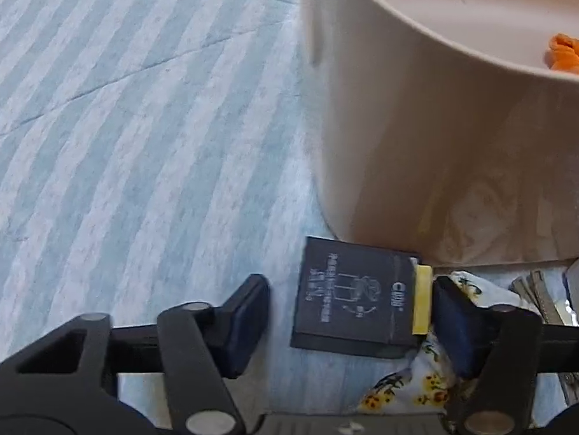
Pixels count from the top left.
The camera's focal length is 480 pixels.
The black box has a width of 3 cm.
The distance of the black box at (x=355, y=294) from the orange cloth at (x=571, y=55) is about 20 cm.
